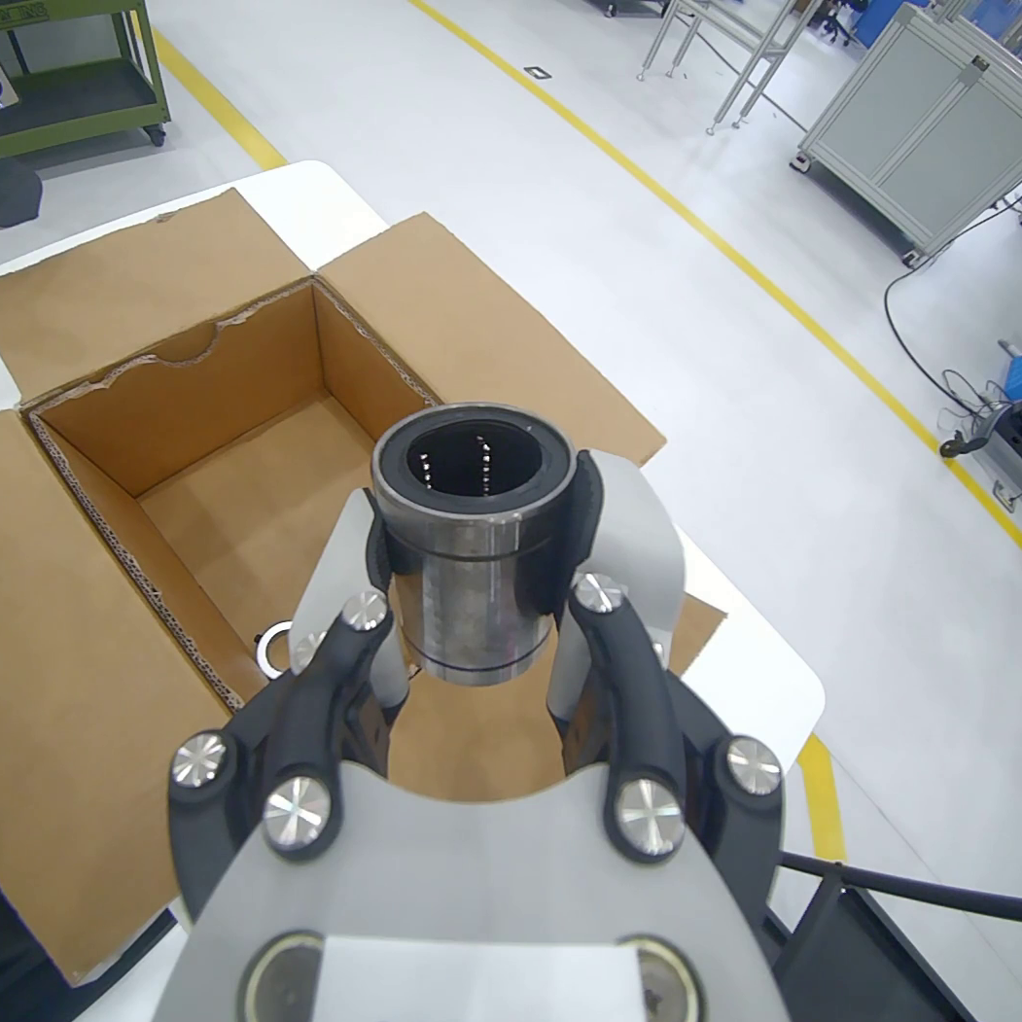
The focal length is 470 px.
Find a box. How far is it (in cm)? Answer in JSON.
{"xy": [91, 554], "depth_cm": 26.9}
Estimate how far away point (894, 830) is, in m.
1.08
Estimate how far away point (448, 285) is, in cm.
39.0
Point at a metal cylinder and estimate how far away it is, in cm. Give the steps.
Location: (472, 482)
Endpoints: (448, 680), (480, 404)
Apparent size = √((480 − 448)² + (680 − 404)²) = 278 px
Physical size ≈ 7.6 cm
Distance = focal length × physical size / apparent size = 470 × 7.6 / 278 = 12.8 cm
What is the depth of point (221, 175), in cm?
154.9
